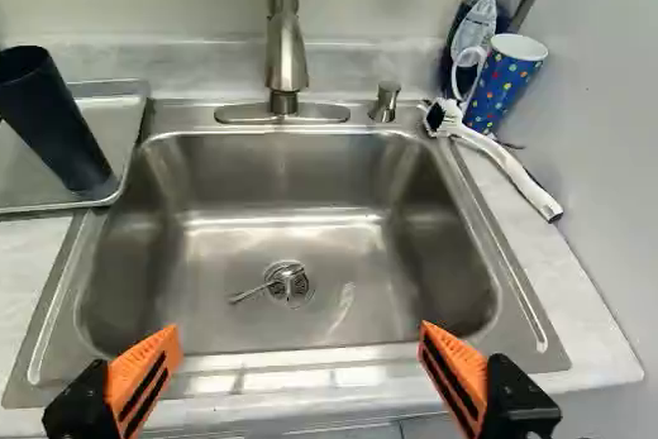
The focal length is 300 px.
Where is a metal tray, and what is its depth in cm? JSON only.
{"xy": [8, 180], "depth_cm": 46.6}
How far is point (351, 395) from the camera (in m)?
0.330
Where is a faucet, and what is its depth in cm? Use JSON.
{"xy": [286, 58], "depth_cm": 32.1}
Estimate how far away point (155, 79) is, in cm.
58.4
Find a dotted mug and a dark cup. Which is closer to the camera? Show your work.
Dotted mug: pixel (516, 56), depth ~ 45.2 cm
Dark cup: pixel (22, 81), depth ~ 31.8 cm
Comparison: 31.8 < 45.2
Answer: dark cup
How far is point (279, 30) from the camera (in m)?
0.331
